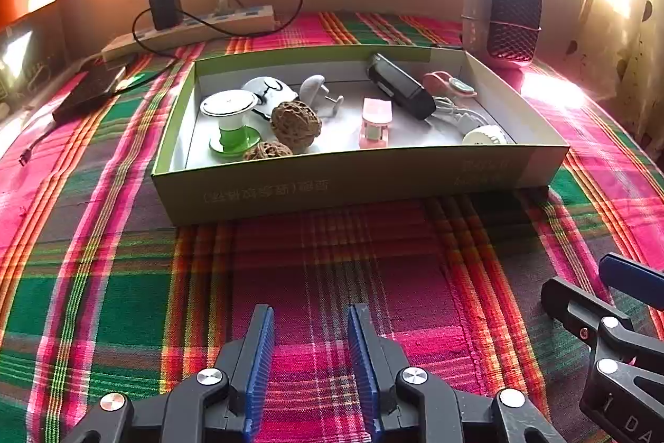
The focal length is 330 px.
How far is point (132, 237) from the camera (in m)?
0.158
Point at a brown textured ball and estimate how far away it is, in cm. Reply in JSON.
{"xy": [296, 126], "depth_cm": 17.9}
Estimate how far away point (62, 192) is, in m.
0.186
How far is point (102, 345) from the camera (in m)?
0.119
